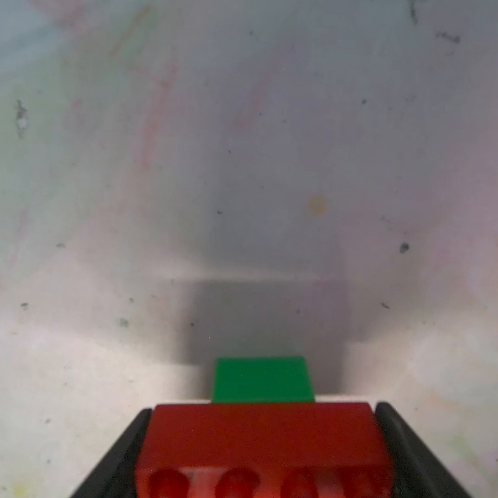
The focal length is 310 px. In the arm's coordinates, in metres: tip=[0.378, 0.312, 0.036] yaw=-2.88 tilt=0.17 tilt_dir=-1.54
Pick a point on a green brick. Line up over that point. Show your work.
Green brick: pixel (262, 380)
Going straight down, the gripper lands at: (258, 418)
Offset right in the picture ≈ 0.002 m
Offset up in the picture ≈ 0.004 m
Picture right, in the arm's axes = (cos(yaw), sin(yaw)) = (cos(-2.88), sin(-2.88)) = (-0.966, -0.259)
Picture up, in the arm's axes = (-sin(yaw), cos(yaw)) = (0.259, -0.966)
Move = offset right * picture right + offset up * picture up = 0.002 * (-0.966, -0.259) + 0.004 * (0.259, -0.966) = (-0.001, -0.004) m
New position = tip + move = (0.378, 0.312) + (-0.001, -0.004) = (0.377, 0.308) m
Distance to move = sqrt((-0.001)^2 + (-0.004)^2) = 0.004 m
Lined up before the move (within 0.02 m)? 0.004 < 0.02, so yes
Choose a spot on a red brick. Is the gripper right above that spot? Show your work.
Red brick: pixel (259, 428)
Going straight down, the gripper lands at: (258, 418)
Offset right in the picture ≈ 0.000 m
Offset up in the picture ≈ 0.009 m, ignoring height (the point only appears below the landing spot because of the viewpoint)
Picture right, in the arm's axes = (cos(yaw), sin(yaw)) = (cos(-2.88), sin(-2.88)) = (-0.966, -0.259)
Picture up, in the arm's axes = (-sin(yaw), cos(yaw)) = (0.259, -0.966)
Move = offset right * picture right + offset up * picture up = 0.000 * (-0.966, -0.259) + 0.009 * (0.259, -0.966) = (0.002, -0.009) m
New position = tip + move = (0.378, 0.312) + (0.002, -0.009) = (0.380, 0.303) m
Distance to move = sqrt(0.002^2 + (-0.009)^2) = 0.009 m
Lined up (within 0.02 m)? 0.009 < 0.02, so yes
